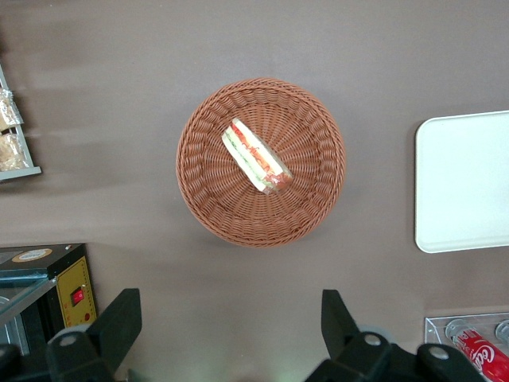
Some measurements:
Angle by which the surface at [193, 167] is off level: 60 degrees
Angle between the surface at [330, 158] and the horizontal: 63 degrees
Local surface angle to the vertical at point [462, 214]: 90 degrees
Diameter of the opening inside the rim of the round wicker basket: 10.8 inches
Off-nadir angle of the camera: 11 degrees
